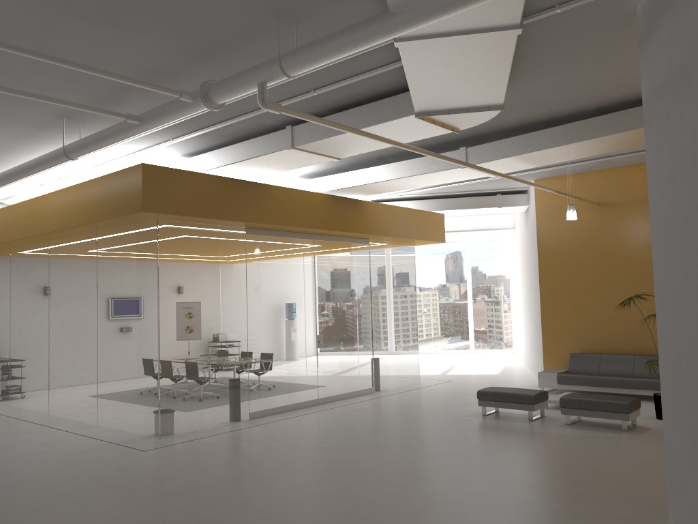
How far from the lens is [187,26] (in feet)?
18.2

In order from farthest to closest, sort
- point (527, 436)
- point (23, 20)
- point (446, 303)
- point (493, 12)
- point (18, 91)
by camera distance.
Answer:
point (446, 303), point (527, 436), point (18, 91), point (23, 20), point (493, 12)

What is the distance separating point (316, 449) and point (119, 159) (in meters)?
5.91

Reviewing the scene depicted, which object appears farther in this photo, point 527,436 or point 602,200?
point 602,200

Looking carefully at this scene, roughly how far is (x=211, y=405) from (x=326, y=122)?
5.50 m

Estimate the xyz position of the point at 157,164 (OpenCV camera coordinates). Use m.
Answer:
(-3.34, -1.70, 10.51)

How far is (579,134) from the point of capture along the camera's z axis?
27.5 feet

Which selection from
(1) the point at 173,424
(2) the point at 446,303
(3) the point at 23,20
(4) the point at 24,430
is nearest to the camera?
(3) the point at 23,20

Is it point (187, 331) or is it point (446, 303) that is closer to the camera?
point (187, 331)

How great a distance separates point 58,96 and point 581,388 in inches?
395

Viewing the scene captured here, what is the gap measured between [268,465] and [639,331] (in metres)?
8.16

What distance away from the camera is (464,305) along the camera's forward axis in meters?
21.4

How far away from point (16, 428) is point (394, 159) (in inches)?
313

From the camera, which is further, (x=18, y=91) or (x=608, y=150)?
(x=608, y=150)

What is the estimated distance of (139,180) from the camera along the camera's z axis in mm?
8537

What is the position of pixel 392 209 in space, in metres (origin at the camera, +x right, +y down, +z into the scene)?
(0.94, -1.12, 12.97)

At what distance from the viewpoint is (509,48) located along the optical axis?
208 inches

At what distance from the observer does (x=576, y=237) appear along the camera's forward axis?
501 inches

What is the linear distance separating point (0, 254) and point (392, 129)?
9.97 metres

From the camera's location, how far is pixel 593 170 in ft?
41.0

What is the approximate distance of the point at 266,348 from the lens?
10.7 meters

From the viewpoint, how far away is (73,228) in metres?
9.98

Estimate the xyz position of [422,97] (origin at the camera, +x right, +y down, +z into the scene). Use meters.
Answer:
(0.79, -1.76, 6.50)
